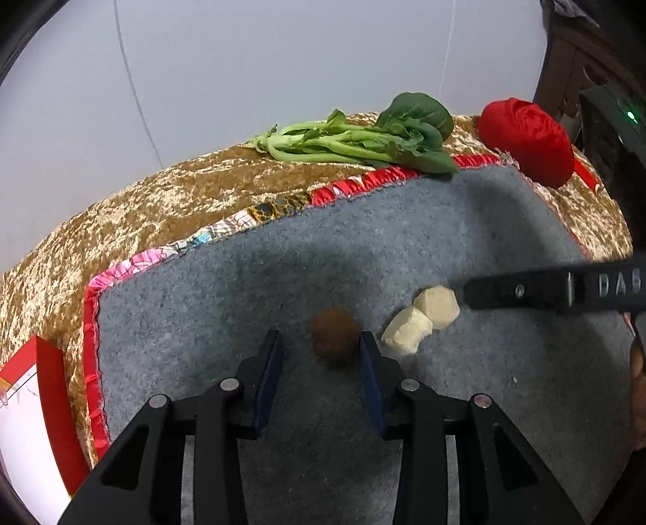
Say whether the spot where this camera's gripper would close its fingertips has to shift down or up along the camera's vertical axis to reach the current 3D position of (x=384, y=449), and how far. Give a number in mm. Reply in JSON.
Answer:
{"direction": "down", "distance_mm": 49}

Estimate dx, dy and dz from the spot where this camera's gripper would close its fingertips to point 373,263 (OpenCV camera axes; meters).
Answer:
(0.031, -0.041, 0.014)

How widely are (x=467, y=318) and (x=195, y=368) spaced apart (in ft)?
0.506

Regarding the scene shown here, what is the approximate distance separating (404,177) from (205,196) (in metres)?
0.156

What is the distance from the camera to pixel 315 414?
0.102 m

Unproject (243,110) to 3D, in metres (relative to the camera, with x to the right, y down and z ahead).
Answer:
(-0.078, -0.165, 0.204)

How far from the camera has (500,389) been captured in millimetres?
105

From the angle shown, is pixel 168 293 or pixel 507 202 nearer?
pixel 168 293

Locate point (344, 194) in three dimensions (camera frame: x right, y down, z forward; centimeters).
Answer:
(1.7, -5.5, 16.7)

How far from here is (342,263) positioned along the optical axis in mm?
143

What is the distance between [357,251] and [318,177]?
0.076 meters

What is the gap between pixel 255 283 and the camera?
0.133 metres

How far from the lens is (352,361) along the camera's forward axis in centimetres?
11.7

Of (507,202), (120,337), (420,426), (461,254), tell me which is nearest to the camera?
(420,426)

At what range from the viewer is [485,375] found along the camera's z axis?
0.111 m

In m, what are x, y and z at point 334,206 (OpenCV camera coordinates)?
(0.009, -0.044, 0.162)

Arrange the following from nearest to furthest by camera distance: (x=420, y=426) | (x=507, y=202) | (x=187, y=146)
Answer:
(x=420, y=426) → (x=507, y=202) → (x=187, y=146)

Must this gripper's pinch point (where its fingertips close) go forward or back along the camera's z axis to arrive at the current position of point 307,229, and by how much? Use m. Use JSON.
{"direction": "forward", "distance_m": 0.021}

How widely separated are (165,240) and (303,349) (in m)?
0.119

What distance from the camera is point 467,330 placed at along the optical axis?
0.127 metres

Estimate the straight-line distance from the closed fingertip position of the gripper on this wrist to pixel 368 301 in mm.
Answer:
33

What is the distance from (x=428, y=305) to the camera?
118mm

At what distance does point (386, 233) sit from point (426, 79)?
282 mm

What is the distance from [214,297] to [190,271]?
0.94 inches

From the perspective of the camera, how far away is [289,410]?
102 millimetres

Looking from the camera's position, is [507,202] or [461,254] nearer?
[461,254]

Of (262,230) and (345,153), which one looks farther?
(345,153)
